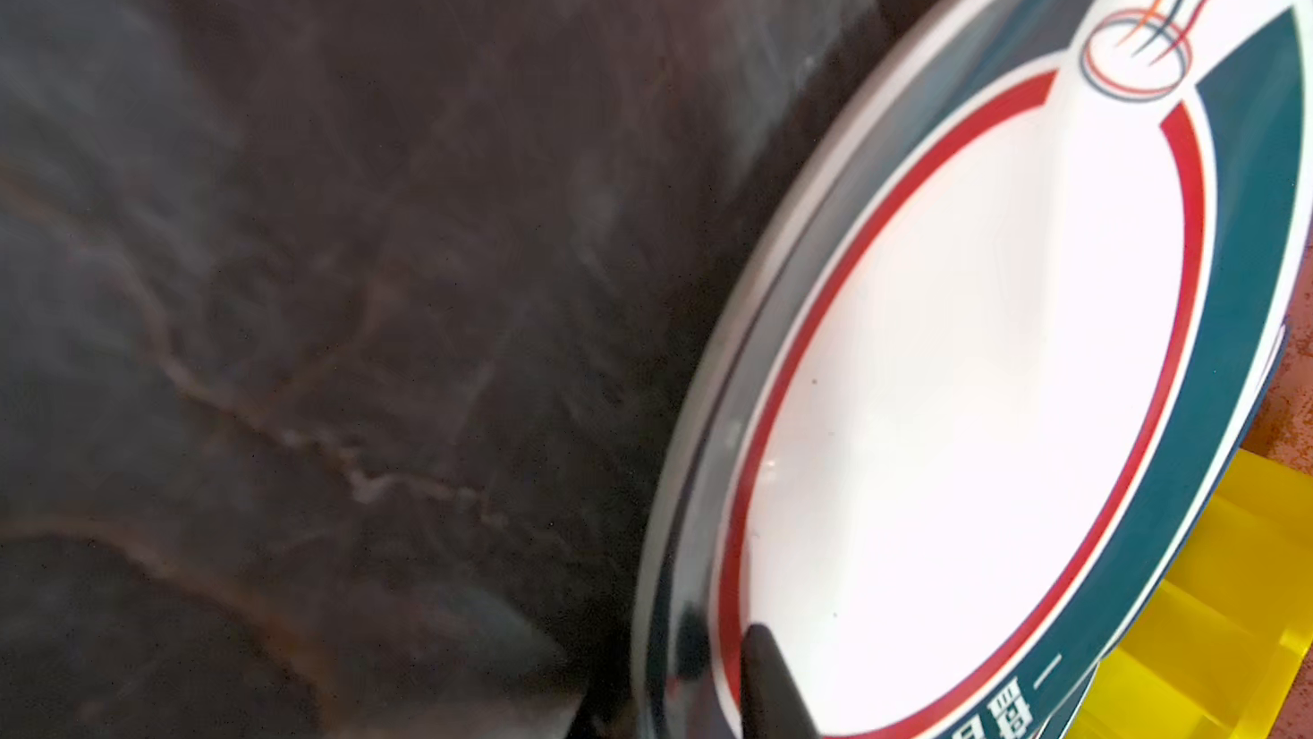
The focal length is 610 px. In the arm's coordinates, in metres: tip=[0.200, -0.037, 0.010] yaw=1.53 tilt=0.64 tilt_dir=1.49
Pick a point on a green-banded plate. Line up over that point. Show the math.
Green-banded plate: at (971, 380)
Where the gripper would land: (684, 667)
Gap right in the image ≈ 0.067 m
Gap up in the image ≈ 0.025 m
Image right, in the arm's axes = (cos(yaw), sin(yaw)) = (cos(1.53), sin(1.53)) = (0.041, 0.999)
Image up, in the arm's axes = (-sin(yaw), cos(yaw)) = (-0.999, 0.041)
Move = gap right × image right + gap up × image up = 0.067 × (0.041, 0.999) + 0.025 × (-0.999, 0.041) = (-0.022, 0.068) m
Target = tip + move = (0.200, -0.037) + (-0.022, 0.068) = (0.178, 0.031) m
Length of the move = √((-0.022)² + 0.068²) = 0.071 m
Already lined up (within 0.02 m)? 0.071 ≥ 0.02, so no
